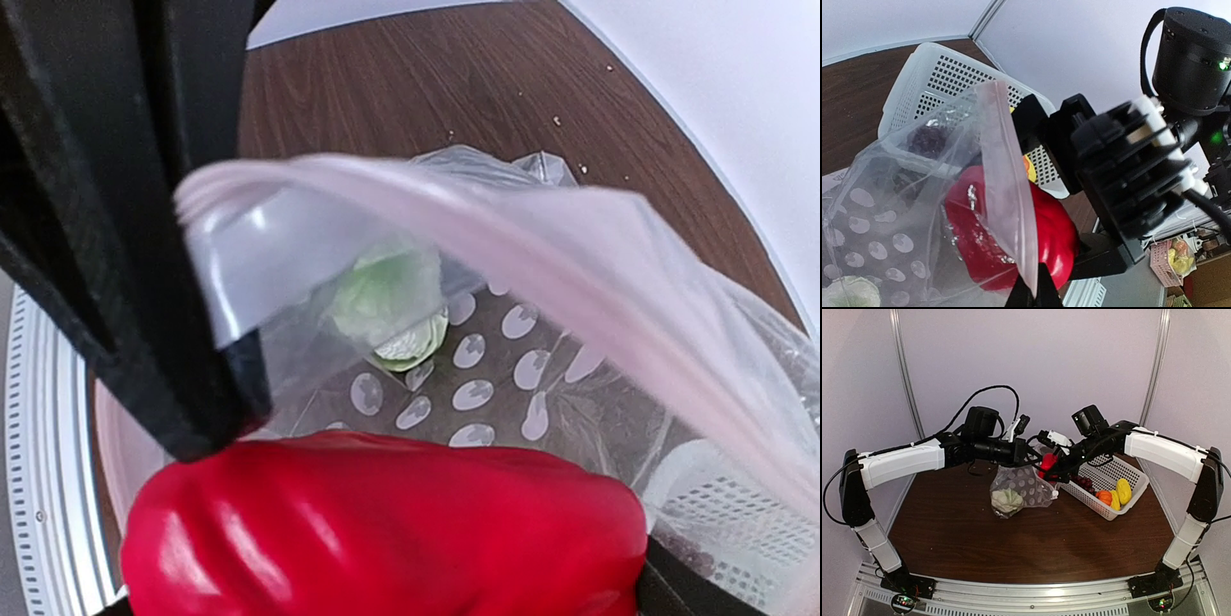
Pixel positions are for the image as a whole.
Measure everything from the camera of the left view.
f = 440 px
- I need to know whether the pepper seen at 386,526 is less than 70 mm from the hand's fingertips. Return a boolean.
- True
